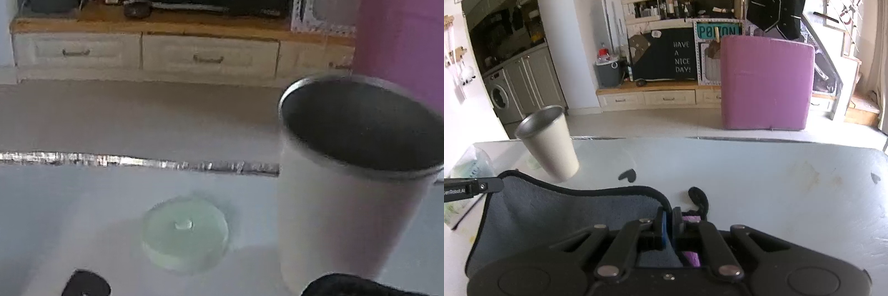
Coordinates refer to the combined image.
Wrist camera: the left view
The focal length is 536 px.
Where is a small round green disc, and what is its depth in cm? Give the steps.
Pixel: (183, 229)
Opposite edges: (141, 234), (231, 234)
Span in the image = 231 - 141 = 90 px
Physical span ≈ 5.2 cm
Depth = focal length × physical span / span in the image = 536 × 5.2 / 90 = 31.0 cm
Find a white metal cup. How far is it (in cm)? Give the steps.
Pixel: (351, 190)
Opposite edges: (278, 184), (431, 184)
Span in the image = 431 - 278 = 153 px
Physical span ≈ 6.8 cm
Depth = focal length × physical span / span in the image = 536 × 6.8 / 153 = 23.8 cm
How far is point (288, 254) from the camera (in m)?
0.28
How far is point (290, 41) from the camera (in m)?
1.79
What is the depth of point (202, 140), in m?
1.65
